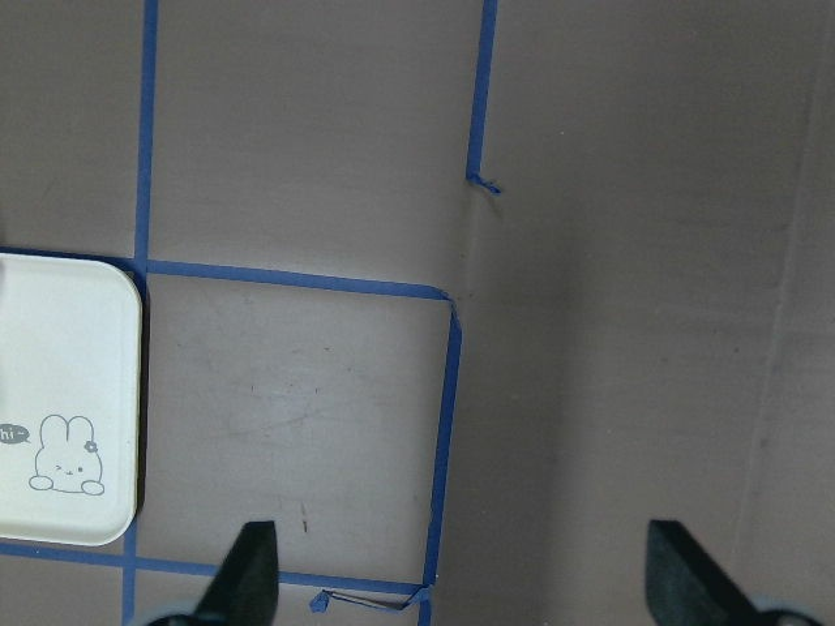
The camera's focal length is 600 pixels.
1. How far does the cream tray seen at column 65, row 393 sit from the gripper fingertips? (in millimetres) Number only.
420
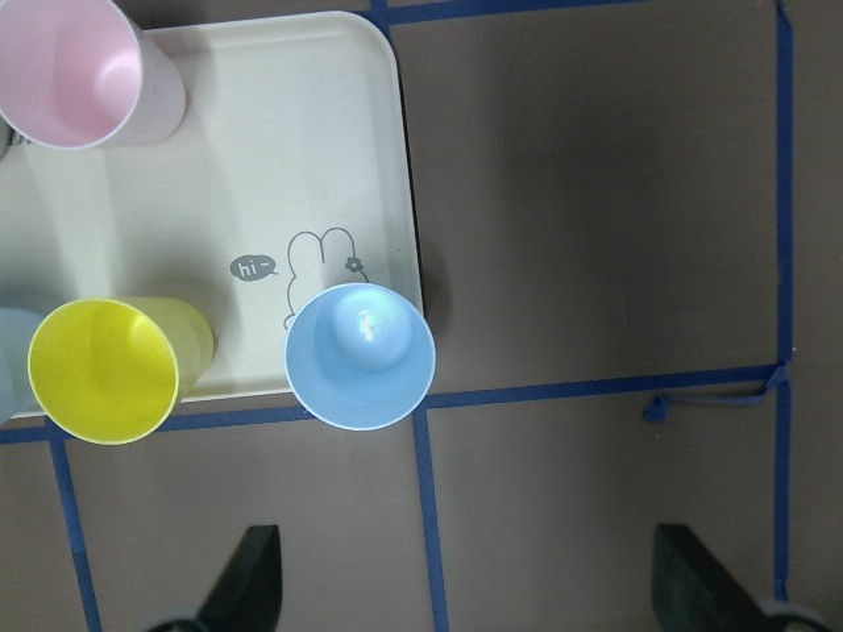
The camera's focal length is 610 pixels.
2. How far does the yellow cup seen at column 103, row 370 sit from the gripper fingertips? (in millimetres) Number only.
274
